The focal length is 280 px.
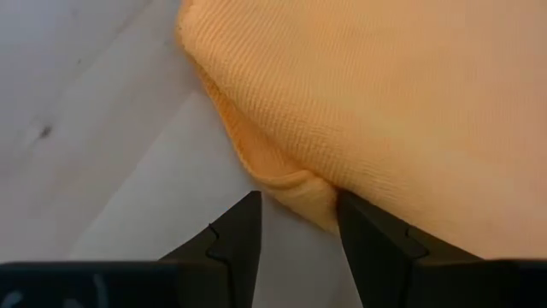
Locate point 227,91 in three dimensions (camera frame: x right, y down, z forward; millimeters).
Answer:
(-19, -25, 109)

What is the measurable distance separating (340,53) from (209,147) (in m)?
0.077

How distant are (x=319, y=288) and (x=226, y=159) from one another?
0.206 feet

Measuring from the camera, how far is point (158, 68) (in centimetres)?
12.9

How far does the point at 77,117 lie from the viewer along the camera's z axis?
0.116 metres

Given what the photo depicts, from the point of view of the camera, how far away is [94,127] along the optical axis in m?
0.115

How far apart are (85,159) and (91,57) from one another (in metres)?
0.050

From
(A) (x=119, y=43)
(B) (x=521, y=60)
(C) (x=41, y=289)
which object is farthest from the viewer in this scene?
(B) (x=521, y=60)

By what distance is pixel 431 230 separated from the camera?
10.9cm

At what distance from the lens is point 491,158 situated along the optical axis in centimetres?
13.4

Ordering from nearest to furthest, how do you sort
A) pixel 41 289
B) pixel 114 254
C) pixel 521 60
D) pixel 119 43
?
pixel 41 289
pixel 114 254
pixel 119 43
pixel 521 60

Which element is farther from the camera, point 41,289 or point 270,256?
point 270,256

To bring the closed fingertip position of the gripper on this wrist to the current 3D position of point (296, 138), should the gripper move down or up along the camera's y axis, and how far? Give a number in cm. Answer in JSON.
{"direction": "up", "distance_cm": 2.6}

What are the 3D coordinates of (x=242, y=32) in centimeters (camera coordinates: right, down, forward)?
(-1.3, -5.0, 11.1)

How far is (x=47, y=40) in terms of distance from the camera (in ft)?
0.415

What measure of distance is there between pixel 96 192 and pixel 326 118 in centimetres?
9.5

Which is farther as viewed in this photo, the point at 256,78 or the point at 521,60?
the point at 521,60

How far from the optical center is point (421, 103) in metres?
0.138

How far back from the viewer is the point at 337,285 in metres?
0.105

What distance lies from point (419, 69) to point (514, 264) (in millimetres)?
131

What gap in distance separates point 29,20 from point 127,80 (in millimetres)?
57

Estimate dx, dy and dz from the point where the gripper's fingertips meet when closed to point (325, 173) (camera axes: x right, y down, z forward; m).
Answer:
(0.009, -0.013, -0.004)

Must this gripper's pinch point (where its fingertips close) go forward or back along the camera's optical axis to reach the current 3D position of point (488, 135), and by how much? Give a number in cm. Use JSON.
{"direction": "forward", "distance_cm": 2.9}

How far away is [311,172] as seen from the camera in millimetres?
107

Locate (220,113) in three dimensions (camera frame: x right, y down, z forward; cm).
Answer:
(-2.4, -1.9, 11.9)

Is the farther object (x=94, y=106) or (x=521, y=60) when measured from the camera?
(x=521, y=60)

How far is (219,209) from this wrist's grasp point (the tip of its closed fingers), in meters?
0.033
